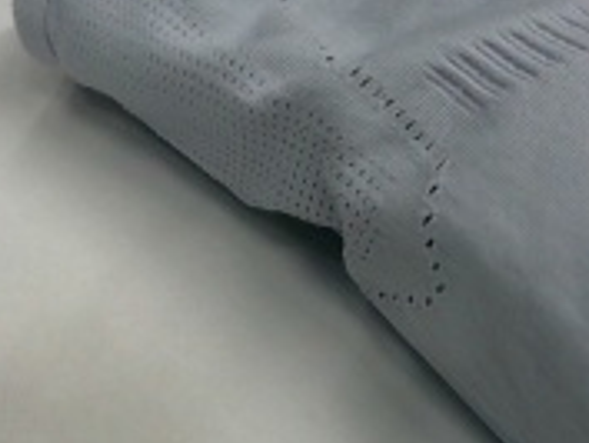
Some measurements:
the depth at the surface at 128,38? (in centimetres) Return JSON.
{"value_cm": 21.2}

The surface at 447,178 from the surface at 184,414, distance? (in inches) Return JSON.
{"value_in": 3.6}

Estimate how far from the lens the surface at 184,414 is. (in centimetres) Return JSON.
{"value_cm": 18.8}

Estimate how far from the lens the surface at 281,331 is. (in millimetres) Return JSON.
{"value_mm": 213}

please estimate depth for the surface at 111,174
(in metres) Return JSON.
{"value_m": 0.243}

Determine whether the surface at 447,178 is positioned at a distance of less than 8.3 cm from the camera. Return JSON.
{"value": false}

